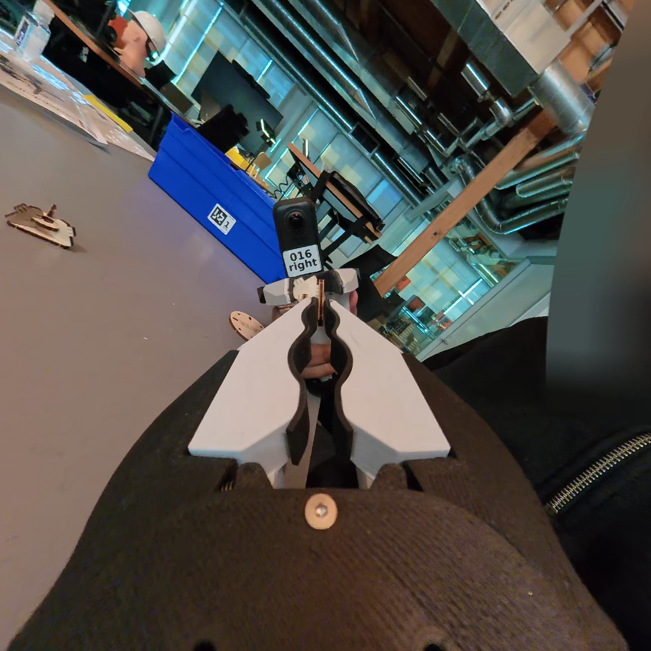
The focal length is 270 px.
Prompt: Tell me the depth offset from the tabletop at <105, 317> to the round wooden disc at <244, 324>. (in cm) Roughly is fine. Digits only.
Response: 12

Prompt: Determine the distance from the zipper at <598, 472> to the tabletop at <105, 317>. (in cm) Roughly is fine. Digits only.
Response: 34

Prompt: Could you work out the distance between point <500, 71> and the round wooden disc at <244, 324> in cm? Roughly is fine. Digits only.
Response: 301

Prompt: Identify the one closer to the camera: point <234, 453> or the zipper at <598, 472>.
Response: point <234, 453>

